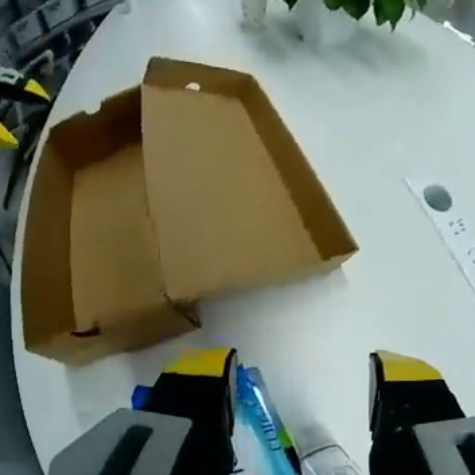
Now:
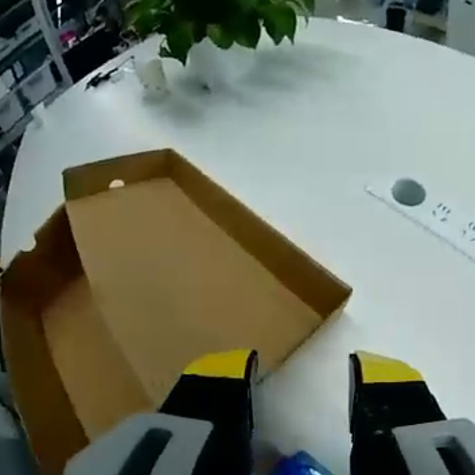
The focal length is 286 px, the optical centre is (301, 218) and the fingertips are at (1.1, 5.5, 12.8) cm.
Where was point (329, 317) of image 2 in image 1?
[327, 261]
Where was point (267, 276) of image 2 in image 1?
[291, 208]
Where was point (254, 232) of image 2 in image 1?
[298, 171]
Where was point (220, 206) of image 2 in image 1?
[276, 139]
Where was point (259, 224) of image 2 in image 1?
[304, 166]
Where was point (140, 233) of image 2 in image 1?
[202, 132]
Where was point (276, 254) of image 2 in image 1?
[307, 195]
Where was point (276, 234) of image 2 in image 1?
[315, 180]
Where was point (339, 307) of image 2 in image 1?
[340, 256]
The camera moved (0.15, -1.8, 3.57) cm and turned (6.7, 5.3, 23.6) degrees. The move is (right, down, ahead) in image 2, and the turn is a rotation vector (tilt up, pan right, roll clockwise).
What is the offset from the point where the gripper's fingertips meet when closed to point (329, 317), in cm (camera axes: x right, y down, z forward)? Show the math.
In image 1: (327, 261)
Lens distortion: too large to triangulate
Depth by eye ~ 20.6 cm
Right of the camera ~ 2.1 cm
Down from the camera ~ 7.5 cm
From the fingertips = (right, down, depth) - fingertips = (2.1, 7.5, 20.6) - (1.1, 5.5, 12.8) = (1.0, 2.0, 7.8) cm
Between the fingers? no
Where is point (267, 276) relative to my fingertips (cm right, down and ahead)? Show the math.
In image 1: (291, 208)
Lens distortion: small
Without the rotation = (291, 208) rotated by (-6.7, -5.3, -23.6) degrees = (269, 251)
Shift in y = 251 - 276 = -25 px
Pixels from centre = 251 - 218 = 33 px
Depth = (focal length * move down - pixels from centre * move ahead) / shift = (286 * (-1.8) - 33 * 3.57) / (-25) = (-514.8 - 117.81) / (-25) = -632.61 / (-25) = 25.3 cm
Right of the camera ~ -3.1 cm
Down from the camera ~ 5.3 cm
From the fingertips = (right, down, depth) - fingertips = (-3.1, 5.3, 25.3) - (1.1, 5.5, 12.8) = (-4.2, -0.2, 12.5) cm
Between the fingers? no
